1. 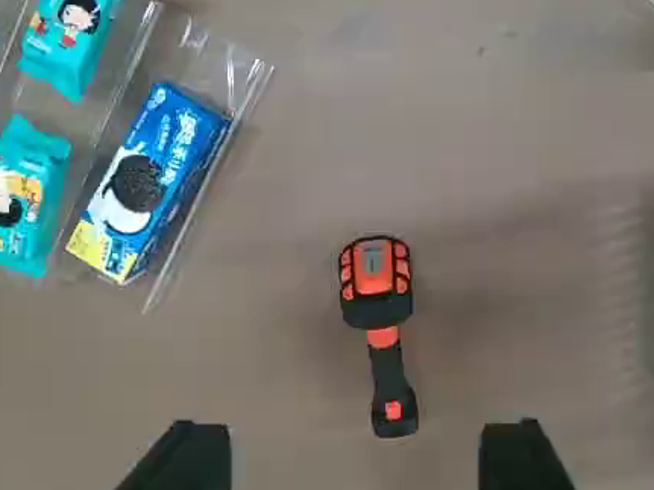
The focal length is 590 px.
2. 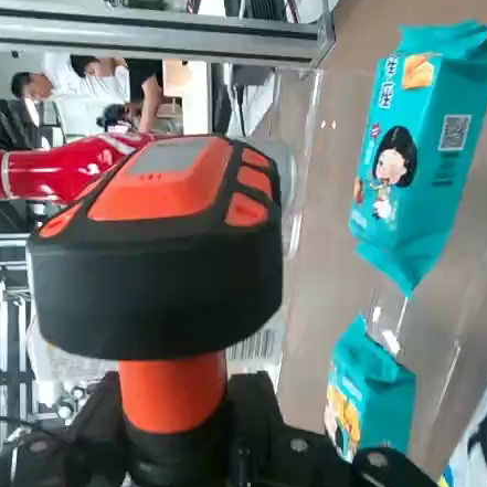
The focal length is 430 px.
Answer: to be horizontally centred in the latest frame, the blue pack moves left.
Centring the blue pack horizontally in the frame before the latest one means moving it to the right.
